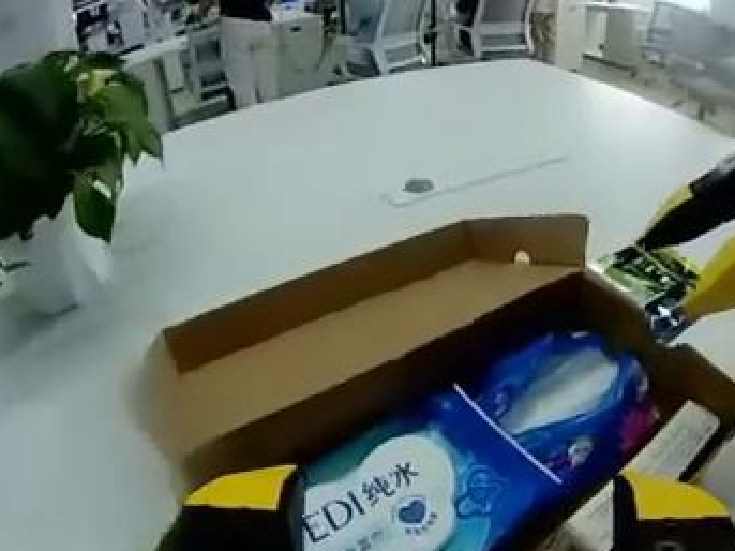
The distance between the camera and point (108, 33) comes out to 4.17 meters.
In this image, the depth of point (326, 39) is roughly 2.78 meters.
Seen from the camera, point (442, 286) lies at a depth of 0.38 meters.
